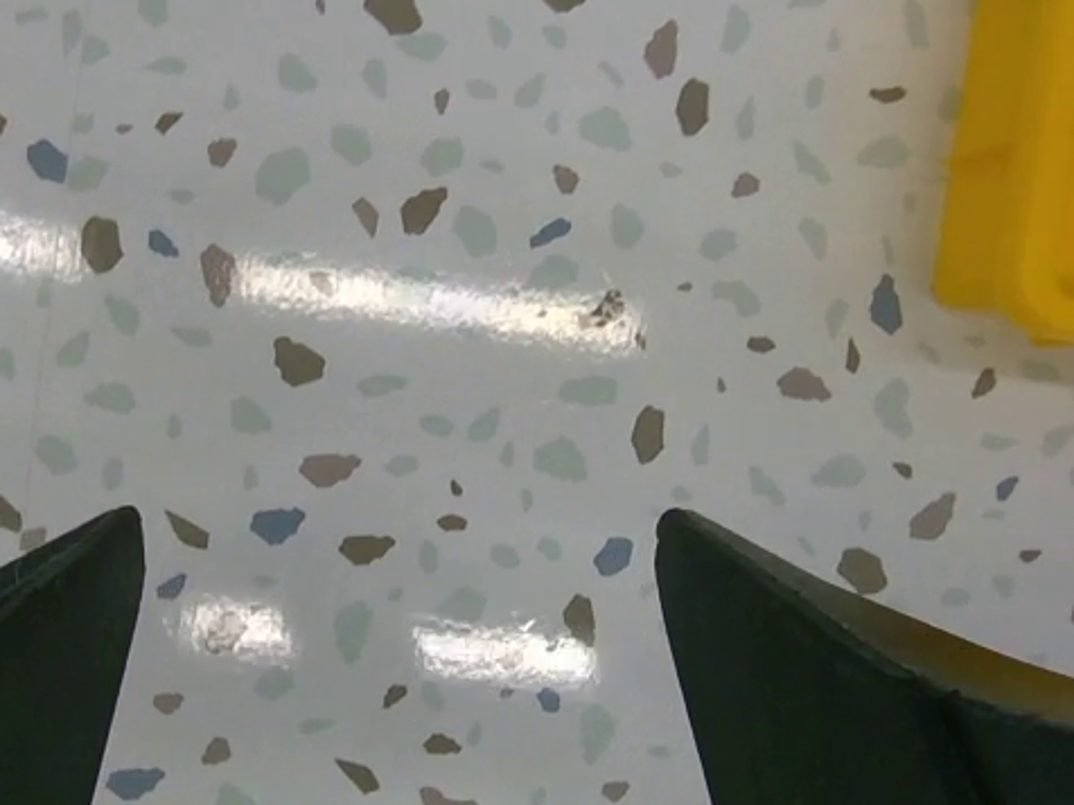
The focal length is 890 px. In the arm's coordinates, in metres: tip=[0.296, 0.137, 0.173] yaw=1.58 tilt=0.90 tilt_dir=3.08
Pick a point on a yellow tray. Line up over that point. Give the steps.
Yellow tray: pixel (1027, 208)
Going straight down, the gripper lands at: (365, 489)
Offset right in the picture ≈ 0.201 m
Offset up in the picture ≈ 0.087 m
Picture right, in the arm's axes = (cos(yaw), sin(yaw)) = (cos(1.58), sin(1.58)) = (-0.009, 1.000)
Picture up, in the arm's axes = (-sin(yaw), cos(yaw)) = (-1.000, -0.009)
Move = offset right * picture right + offset up * picture up = 0.201 * (-0.009, 1.000) + 0.087 * (-1.000, -0.009) = (-0.089, 0.200) m
Goal = tip + move = (0.296, 0.137) + (-0.089, 0.200) = (0.207, 0.337) m
Length of the move = sqrt((-0.089)^2 + 0.200^2) = 0.219 m
Lined up before moving (within 0.02 m)? 0.219 >= 0.02, so no
